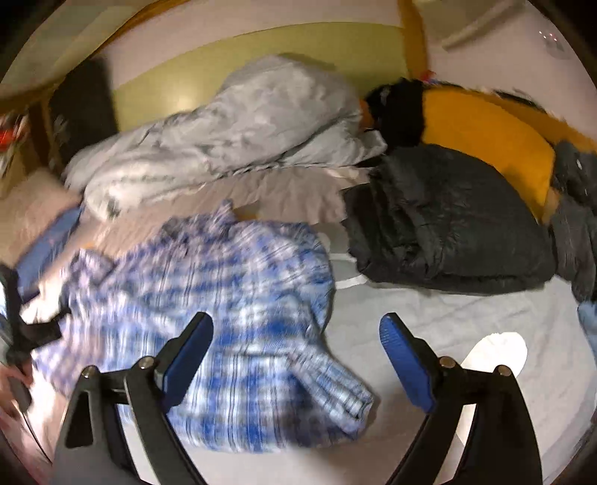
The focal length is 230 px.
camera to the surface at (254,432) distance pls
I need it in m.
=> 0.144m
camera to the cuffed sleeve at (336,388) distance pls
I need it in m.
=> 0.176m
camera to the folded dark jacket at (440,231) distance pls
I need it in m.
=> 0.195m
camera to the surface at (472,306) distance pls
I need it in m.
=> 0.206m
